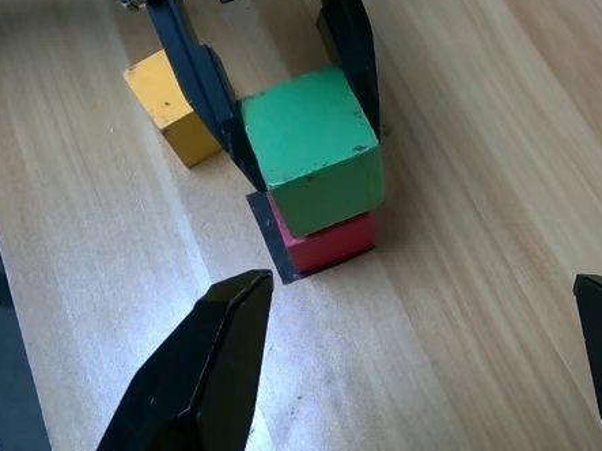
Is the yellow block @ <151, 80> nearer the camera than the green block @ <314, 143>, or is it the reverse?
The green block.
